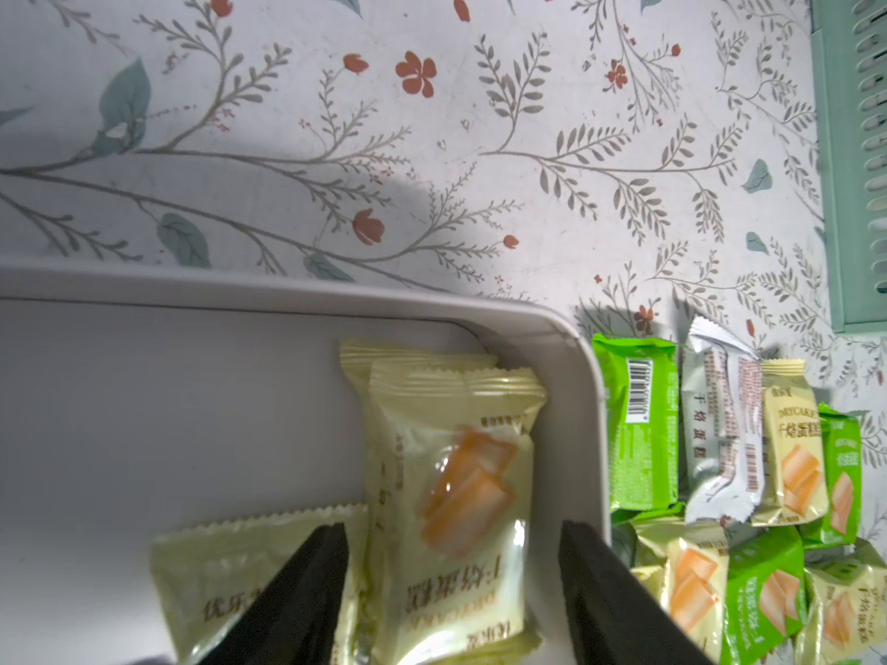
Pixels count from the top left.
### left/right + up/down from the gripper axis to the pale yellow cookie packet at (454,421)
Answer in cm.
You'd move 0.2 centimetres right and 2.6 centimetres up.

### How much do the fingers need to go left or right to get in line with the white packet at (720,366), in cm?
Something like 12.7 centimetres right.

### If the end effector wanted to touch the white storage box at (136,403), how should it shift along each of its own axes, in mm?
Shift 84 millimetres left, 26 millimetres up and 20 millimetres forward.

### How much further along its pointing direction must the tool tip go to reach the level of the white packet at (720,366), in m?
Close to 0.086 metres.

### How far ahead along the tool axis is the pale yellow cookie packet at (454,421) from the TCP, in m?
0.013 metres.

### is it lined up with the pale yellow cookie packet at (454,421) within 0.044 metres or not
yes

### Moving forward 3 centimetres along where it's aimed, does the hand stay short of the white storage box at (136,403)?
no

